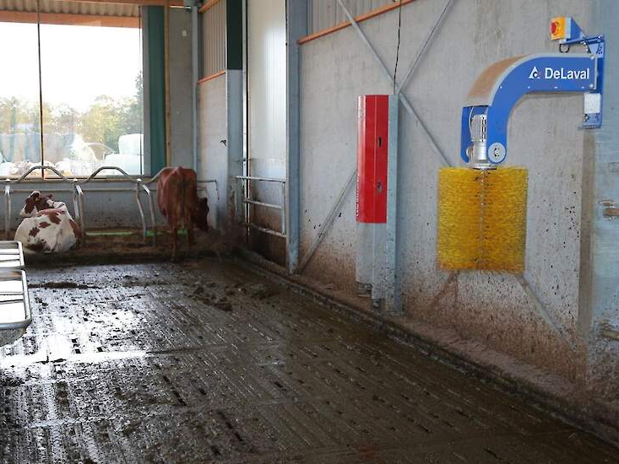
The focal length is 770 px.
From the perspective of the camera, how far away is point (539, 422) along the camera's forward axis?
4050mm

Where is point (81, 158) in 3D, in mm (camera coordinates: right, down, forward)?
(-4167, -1351, 13895)

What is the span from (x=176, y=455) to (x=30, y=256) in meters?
7.03

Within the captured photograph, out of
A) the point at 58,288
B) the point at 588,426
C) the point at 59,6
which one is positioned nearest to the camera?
the point at 588,426

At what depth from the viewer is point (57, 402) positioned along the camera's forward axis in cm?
423

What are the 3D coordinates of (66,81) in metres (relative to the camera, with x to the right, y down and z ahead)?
(-4.39, -2.72, 13.72)

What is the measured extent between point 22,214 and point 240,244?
338cm

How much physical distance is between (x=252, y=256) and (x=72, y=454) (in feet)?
21.1

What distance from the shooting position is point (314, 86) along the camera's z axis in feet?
26.7

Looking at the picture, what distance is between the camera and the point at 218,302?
281 inches

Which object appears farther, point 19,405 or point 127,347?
point 127,347

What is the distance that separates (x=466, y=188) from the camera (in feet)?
12.0

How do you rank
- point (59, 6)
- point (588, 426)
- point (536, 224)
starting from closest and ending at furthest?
point (588, 426), point (536, 224), point (59, 6)

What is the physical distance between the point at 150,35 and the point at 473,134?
1178 cm

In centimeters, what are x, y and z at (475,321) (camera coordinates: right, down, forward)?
(115, 63, 543)

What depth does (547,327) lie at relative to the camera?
185 inches

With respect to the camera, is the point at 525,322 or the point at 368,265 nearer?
the point at 525,322

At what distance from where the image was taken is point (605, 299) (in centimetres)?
389

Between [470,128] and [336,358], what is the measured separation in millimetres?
2493

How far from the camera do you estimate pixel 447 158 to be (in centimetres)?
576

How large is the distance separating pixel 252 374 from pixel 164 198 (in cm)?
596

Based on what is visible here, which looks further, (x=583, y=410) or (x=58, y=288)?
(x=58, y=288)

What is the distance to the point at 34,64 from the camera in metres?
13.4
